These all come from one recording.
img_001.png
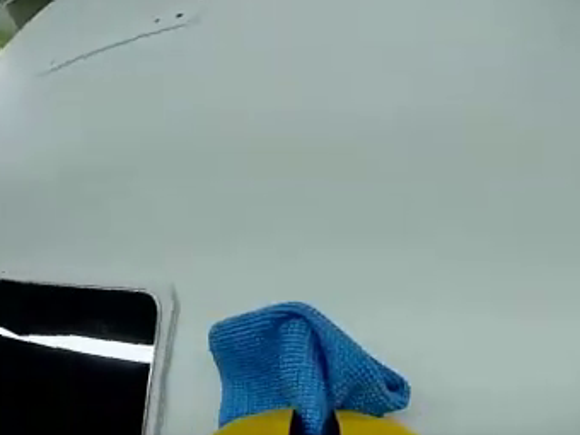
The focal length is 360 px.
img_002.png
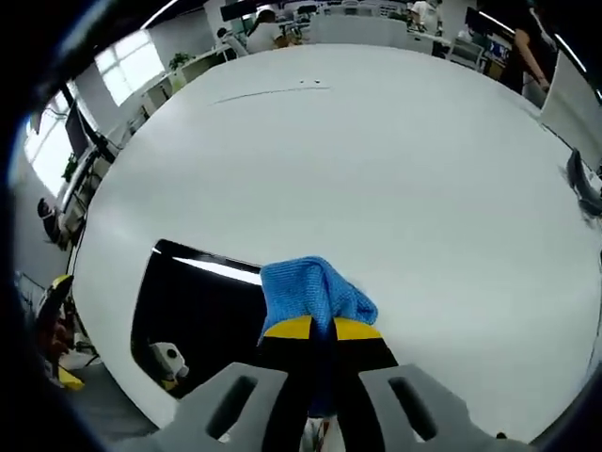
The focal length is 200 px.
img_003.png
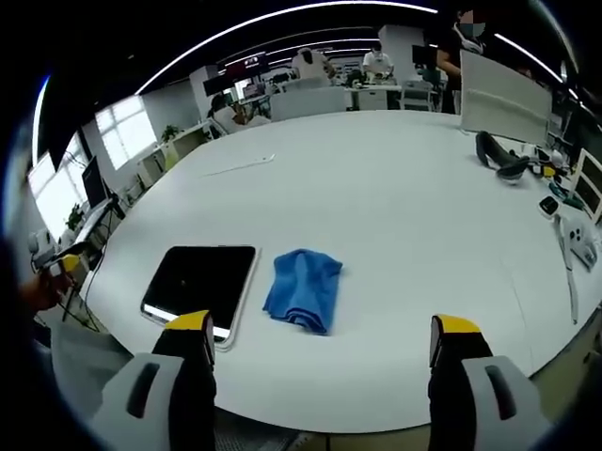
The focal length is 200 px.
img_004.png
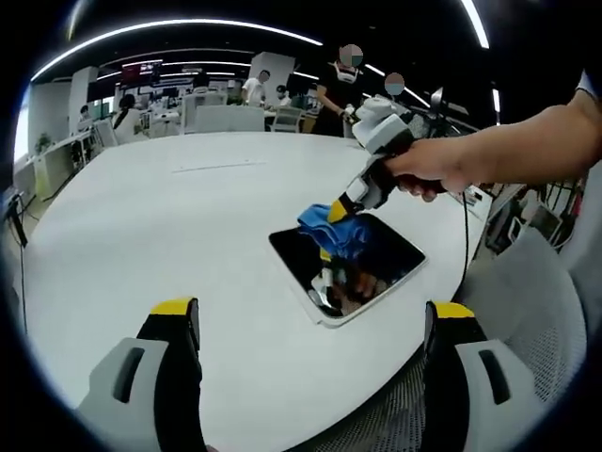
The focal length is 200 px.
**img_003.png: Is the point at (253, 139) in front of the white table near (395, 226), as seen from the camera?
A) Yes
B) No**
B

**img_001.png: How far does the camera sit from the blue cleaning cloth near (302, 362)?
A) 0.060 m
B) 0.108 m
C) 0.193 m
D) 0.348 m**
B

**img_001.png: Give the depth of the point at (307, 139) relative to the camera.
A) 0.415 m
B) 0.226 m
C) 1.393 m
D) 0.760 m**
B

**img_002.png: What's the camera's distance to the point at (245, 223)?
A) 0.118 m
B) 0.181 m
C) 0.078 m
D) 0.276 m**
B

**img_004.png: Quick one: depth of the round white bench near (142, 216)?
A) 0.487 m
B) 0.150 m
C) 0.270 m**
C

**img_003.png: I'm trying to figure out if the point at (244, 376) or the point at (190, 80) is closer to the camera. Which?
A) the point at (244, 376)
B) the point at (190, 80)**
A

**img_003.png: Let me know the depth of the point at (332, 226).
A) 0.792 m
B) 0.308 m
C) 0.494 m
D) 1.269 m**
B

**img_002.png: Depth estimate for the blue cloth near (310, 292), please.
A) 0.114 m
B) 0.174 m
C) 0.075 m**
A

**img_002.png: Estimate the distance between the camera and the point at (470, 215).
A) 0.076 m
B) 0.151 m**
B

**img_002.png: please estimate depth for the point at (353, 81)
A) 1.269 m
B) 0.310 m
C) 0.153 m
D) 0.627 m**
B

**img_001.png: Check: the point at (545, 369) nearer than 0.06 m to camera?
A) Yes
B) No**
B

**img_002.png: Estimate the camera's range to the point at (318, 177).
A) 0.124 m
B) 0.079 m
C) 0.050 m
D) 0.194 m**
D

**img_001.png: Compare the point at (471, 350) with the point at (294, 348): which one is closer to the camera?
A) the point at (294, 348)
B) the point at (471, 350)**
A

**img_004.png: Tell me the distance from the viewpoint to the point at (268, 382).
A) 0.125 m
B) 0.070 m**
A

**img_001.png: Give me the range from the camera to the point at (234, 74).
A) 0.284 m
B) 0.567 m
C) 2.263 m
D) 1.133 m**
A

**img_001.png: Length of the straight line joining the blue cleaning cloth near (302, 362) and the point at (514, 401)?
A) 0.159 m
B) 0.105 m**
B

